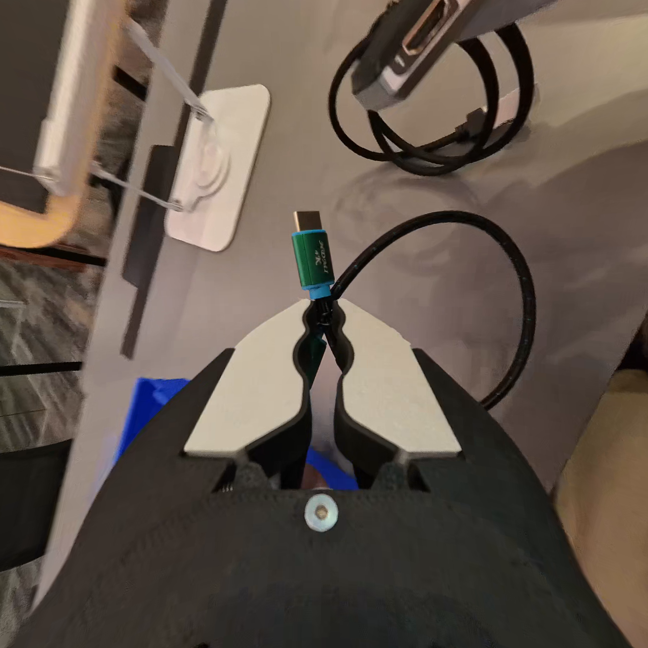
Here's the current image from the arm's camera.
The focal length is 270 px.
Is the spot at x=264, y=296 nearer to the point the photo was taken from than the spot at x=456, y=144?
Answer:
Nope
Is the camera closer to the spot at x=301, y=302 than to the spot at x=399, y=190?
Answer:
Yep
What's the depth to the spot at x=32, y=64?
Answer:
23.3 cm
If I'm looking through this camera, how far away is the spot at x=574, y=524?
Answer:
20.9 cm
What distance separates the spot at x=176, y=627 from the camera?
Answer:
3.7 cm
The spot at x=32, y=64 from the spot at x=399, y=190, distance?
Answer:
33.7 cm
